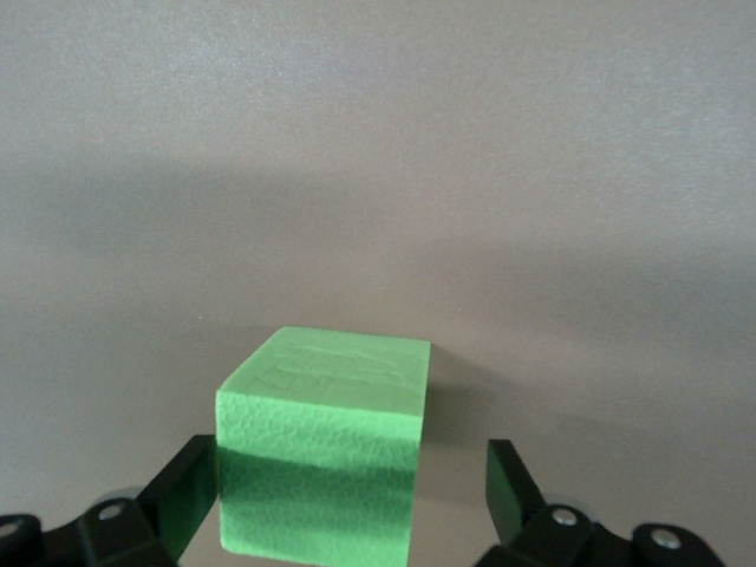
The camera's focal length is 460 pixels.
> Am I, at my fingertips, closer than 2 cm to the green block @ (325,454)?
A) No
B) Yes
A) No
